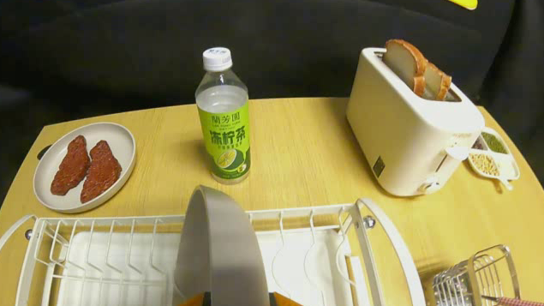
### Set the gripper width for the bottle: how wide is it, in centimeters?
Around 5.6 cm

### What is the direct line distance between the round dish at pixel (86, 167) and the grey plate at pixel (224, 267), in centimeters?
Around 39.0 cm

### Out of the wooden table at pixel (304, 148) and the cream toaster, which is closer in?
The cream toaster

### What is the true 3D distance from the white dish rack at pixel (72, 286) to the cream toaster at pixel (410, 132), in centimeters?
Around 47.8 cm

